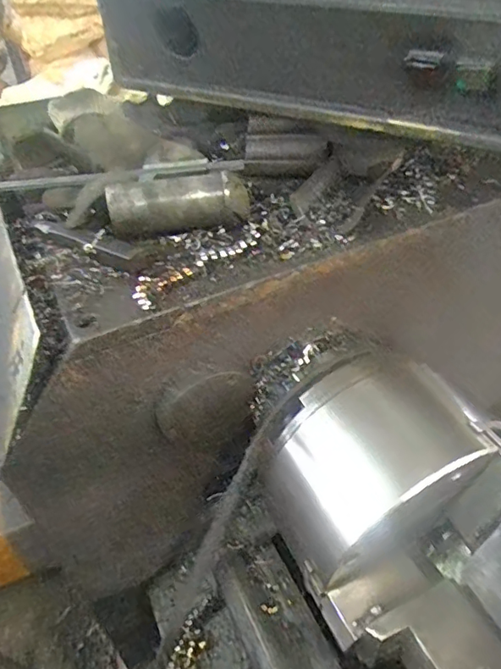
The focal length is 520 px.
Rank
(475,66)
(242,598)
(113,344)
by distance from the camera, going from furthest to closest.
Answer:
1. (242,598)
2. (113,344)
3. (475,66)

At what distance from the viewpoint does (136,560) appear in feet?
1.935

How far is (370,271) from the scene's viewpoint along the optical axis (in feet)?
1.588

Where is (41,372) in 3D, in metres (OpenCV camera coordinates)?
(-0.161, 0.029, 0.402)

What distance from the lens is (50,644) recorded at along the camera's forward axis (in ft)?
3.994

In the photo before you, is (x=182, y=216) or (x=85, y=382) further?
(x=182, y=216)

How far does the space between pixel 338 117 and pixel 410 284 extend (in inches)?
7.36

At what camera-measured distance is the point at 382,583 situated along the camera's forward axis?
383mm

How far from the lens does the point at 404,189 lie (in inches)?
20.48

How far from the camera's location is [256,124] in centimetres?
60.5

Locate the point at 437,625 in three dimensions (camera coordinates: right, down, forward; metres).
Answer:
(0.124, 0.193, 0.346)

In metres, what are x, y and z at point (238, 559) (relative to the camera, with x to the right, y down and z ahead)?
(-0.013, 0.245, 0.569)

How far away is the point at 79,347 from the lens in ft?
1.280

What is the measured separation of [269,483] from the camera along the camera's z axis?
0.431 meters

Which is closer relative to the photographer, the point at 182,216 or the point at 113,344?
the point at 113,344

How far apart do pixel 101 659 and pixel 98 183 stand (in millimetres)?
1193

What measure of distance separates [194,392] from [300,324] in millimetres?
119

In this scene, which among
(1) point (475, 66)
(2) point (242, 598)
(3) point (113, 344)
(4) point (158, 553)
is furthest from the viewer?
(4) point (158, 553)

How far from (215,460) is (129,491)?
9.0 cm

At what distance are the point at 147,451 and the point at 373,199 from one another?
320 mm

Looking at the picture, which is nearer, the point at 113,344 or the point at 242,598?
the point at 113,344

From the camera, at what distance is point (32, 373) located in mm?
398

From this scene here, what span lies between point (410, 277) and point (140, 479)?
1.092ft
